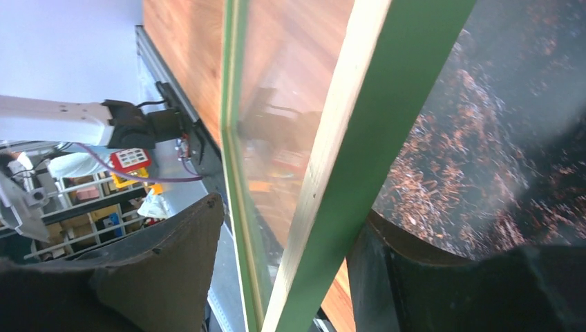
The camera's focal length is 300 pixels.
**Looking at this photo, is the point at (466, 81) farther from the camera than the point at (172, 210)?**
No

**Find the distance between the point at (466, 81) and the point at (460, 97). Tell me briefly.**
Best guess: 0.009 m.

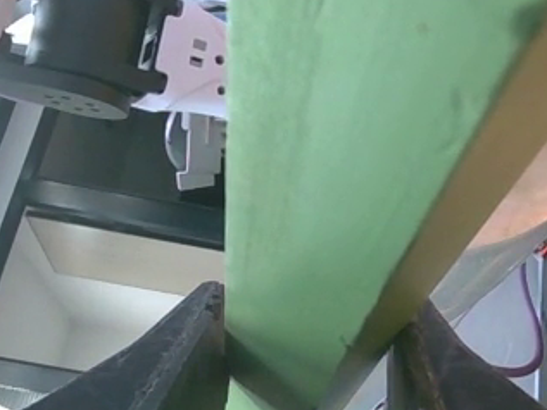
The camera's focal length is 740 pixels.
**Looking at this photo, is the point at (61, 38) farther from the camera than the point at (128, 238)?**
No

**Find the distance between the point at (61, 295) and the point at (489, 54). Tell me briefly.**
Best guess: 4.616 m.

